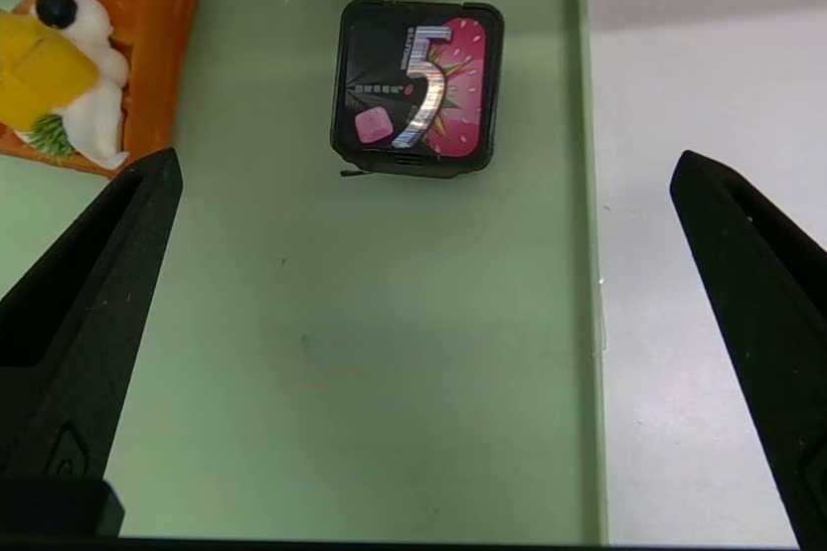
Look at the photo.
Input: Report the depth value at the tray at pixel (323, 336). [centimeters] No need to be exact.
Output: ~26 cm.
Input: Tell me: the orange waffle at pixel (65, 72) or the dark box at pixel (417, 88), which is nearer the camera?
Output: The dark box.
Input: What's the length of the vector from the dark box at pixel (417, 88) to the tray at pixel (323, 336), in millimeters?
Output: ~128 mm.
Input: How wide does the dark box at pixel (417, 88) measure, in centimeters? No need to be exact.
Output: ~4 cm.
